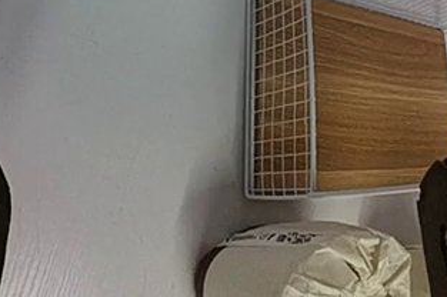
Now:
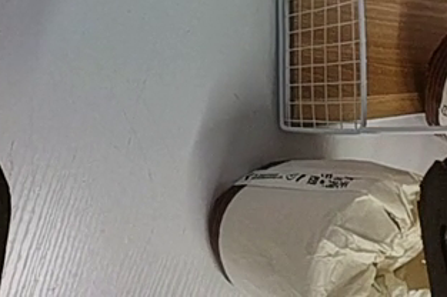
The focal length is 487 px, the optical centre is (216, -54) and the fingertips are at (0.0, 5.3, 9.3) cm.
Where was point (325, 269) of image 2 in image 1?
out of view
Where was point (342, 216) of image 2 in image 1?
[303, 265]
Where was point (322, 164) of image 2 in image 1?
[290, 225]
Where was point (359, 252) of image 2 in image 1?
[321, 294]
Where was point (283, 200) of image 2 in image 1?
[255, 256]
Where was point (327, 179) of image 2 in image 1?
[293, 236]
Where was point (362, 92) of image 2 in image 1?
[312, 162]
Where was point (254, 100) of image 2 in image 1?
[232, 173]
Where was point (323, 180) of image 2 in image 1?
[290, 238]
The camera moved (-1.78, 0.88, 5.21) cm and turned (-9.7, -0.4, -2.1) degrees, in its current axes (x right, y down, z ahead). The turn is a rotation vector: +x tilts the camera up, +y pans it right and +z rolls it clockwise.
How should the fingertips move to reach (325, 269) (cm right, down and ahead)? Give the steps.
Match in image 1: out of view, so can't triangulate
Depth ≈ 20.5 cm
Right of the camera ≈ 5.5 cm
Down from the camera ≈ 16.4 cm
Offset = (right, down, depth) - fingertips = (5.5, 16.4, 20.5) - (0.0, 5.3, 9.3) = (5.5, 11.1, 11.2) cm
Would closing now pinch that exact spot? no
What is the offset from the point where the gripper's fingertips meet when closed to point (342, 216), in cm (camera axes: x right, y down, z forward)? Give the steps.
Match in image 1: (303, 265)
Lens distortion: too large to triangulate
Depth ≈ 22.0 cm
Right of the camera ≈ 6.5 cm
Down from the camera ≈ 14.0 cm
Offset = (right, down, depth) - fingertips = (6.5, 14.0, 22.0) - (0.0, 5.3, 9.3) = (6.5, 8.7, 12.7) cm
Would closing now pinch that exact spot? no
